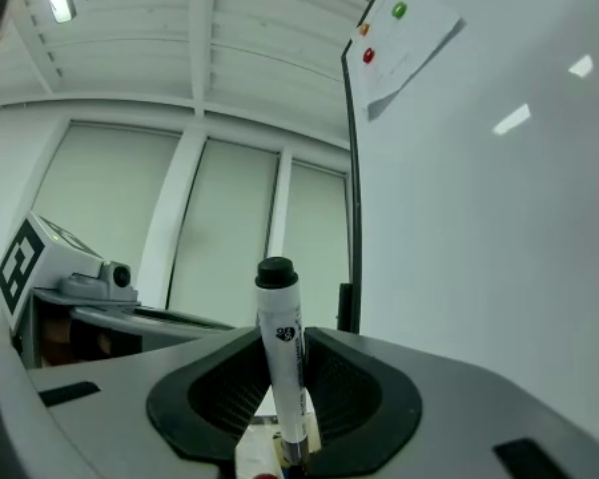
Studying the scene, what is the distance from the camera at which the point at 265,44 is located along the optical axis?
1041 mm

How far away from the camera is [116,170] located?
4.277ft

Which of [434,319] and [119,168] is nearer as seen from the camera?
[434,319]

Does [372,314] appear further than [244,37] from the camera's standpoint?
No

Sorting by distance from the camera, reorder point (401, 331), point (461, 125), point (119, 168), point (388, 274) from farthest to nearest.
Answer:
point (119, 168) → point (388, 274) → point (401, 331) → point (461, 125)

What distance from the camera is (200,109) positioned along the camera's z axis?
1.42m

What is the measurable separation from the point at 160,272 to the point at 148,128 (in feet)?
4.50

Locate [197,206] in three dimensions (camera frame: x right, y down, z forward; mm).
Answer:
(-828, -258, 1506)

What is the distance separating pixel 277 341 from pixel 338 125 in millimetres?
2030

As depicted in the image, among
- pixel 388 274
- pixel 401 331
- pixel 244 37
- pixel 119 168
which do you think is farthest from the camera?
pixel 119 168

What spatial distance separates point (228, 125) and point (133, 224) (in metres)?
1.16

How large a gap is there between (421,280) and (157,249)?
4.952ft

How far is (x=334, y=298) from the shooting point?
69.82 inches

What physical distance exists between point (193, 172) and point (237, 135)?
0.52 metres

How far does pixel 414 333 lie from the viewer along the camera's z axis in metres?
0.16

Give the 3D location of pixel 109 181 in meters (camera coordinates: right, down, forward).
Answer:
(-1.627, -0.471, 1.274)

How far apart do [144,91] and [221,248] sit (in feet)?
5.27

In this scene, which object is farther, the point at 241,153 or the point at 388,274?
the point at 241,153

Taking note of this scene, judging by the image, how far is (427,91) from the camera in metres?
0.16

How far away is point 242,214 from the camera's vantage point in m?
1.62

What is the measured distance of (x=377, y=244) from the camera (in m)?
0.23

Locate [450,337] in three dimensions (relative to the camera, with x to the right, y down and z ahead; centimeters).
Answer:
(11.4, 7.5, 12.6)

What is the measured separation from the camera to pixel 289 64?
1.19 m
